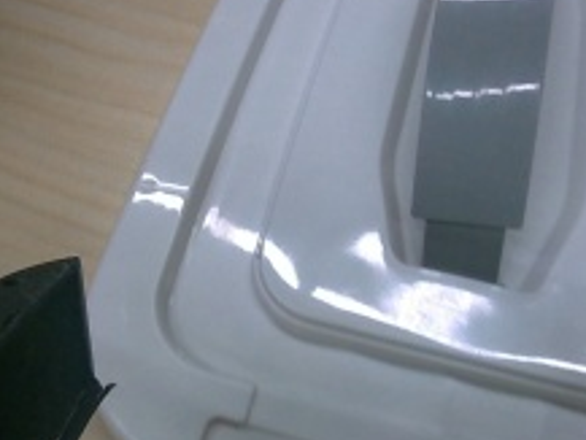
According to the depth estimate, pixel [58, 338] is 8 cm from the camera.
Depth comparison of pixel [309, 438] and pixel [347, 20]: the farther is pixel [347, 20].
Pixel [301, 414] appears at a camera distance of 13 cm.
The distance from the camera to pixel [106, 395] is 13 cm.
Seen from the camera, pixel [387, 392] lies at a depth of 13 cm.
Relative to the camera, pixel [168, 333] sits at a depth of 14 cm.
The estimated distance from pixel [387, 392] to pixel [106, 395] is 6 cm.
